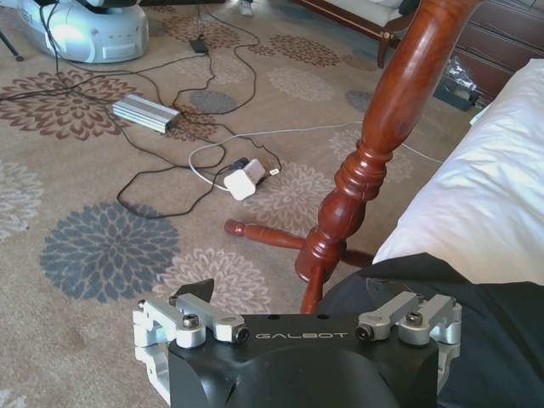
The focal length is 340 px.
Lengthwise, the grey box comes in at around 0.8ft.
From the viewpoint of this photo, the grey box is 4.7ft away.
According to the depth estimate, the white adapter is 3.9ft from the camera.
